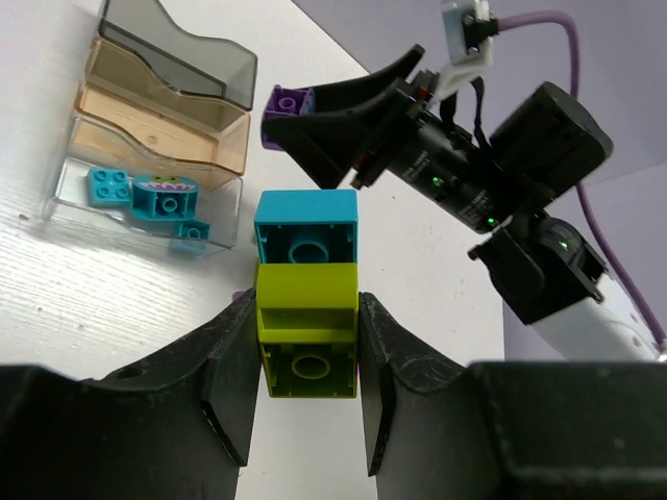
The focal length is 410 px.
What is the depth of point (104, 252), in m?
0.384
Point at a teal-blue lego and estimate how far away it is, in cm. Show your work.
Location: (302, 226)
Endpoints: (254, 226), (356, 226)
Span in the image = 356 - 254 = 102 px
Actual span ≈ 3.3 cm
Distance = focal length · actual span / span in the image = 410 · 3.3 / 102 = 13.3 cm
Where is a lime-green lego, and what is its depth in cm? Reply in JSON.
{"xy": [306, 301], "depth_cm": 12.7}
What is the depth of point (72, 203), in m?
0.363
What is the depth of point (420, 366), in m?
0.079
